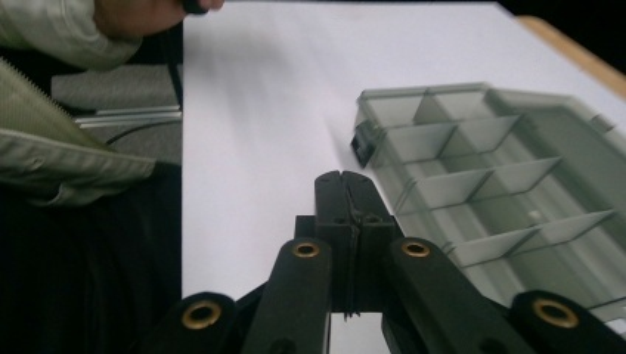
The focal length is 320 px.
Query: Is the spot at (x=185, y=295) nearer the camera than the spot at (x=267, y=126), or is it the reverse?
Result: The spot at (x=185, y=295)
Query: Depth to the spot at (x=126, y=198), please.
Result: About 12.8 inches
Query: Can you estimate how far the spot at (x=185, y=295) is from the spot at (x=126, y=198)?
Result: About 7.3 inches
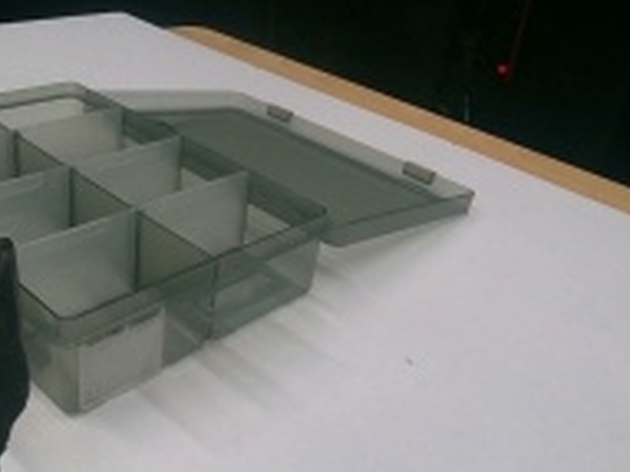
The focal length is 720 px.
Query: Is the spot at (x=361, y=450) nearer the camera than the spot at (x=301, y=179), or is it the reverse?
Result: The spot at (x=361, y=450)
Query: Depth to the spot at (x=463, y=381), please.
Result: About 11.4 inches
Query: Can you estimate how far the spot at (x=371, y=457) is from the spot at (x=107, y=401)?
Result: About 3.7 inches
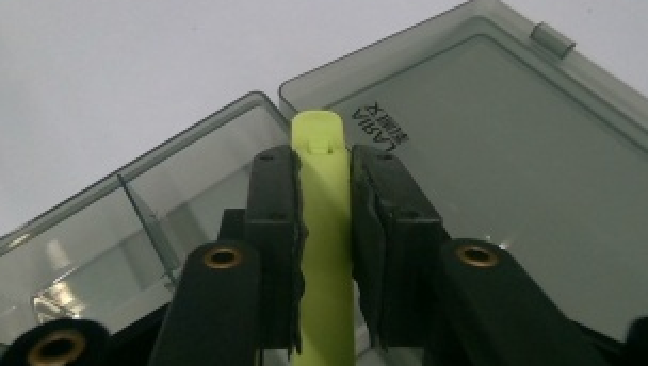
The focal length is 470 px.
Query: Is the spot at (x=231, y=135) nearer the camera than the spot at (x=316, y=24), or is it the reverse?
Result: The spot at (x=231, y=135)
Query: Depth to the spot at (x=425, y=247), please.
Result: About 2.9 inches
Query: Can you estimate how far the spot at (x=499, y=45) is from the spot at (x=152, y=162)?
Result: About 7.0 inches
